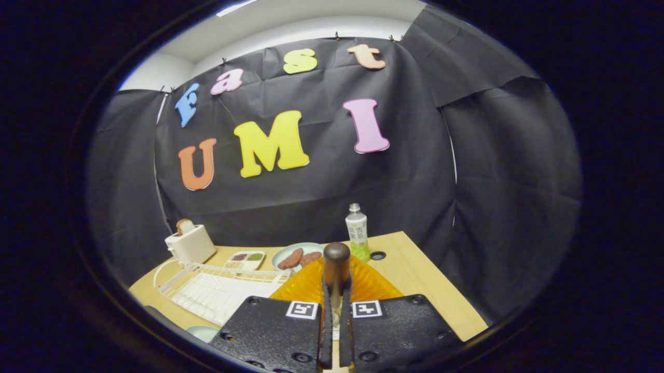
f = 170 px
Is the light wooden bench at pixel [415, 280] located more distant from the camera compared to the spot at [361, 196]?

no

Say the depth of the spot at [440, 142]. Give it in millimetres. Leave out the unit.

697

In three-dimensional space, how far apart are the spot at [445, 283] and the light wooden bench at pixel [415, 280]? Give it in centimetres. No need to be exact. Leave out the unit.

9

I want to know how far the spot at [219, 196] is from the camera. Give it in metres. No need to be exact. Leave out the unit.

0.72

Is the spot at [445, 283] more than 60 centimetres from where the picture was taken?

no

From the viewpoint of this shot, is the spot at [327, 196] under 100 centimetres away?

yes

